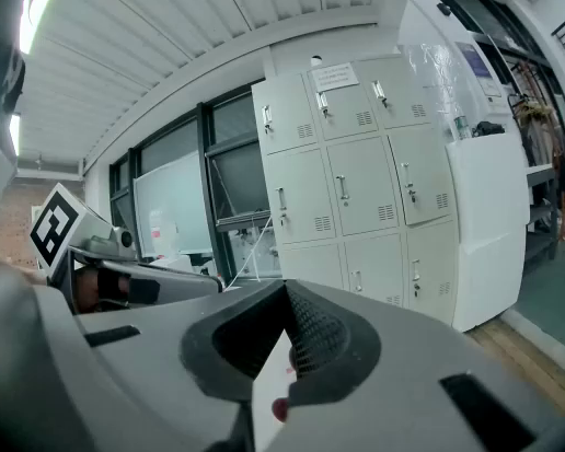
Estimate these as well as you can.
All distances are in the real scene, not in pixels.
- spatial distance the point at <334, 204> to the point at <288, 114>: 50.6 centimeters.
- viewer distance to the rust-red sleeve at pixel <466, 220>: Rust-red sleeve not visible.
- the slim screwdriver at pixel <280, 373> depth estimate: No slim screwdriver in this image.
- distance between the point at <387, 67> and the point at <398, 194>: 68.7 centimeters.
